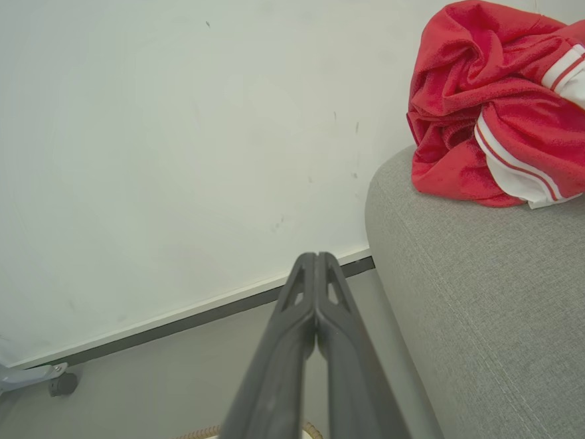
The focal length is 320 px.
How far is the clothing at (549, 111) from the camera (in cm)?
25.4
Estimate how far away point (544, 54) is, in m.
0.246
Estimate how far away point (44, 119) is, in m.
0.554
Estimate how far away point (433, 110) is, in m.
0.315
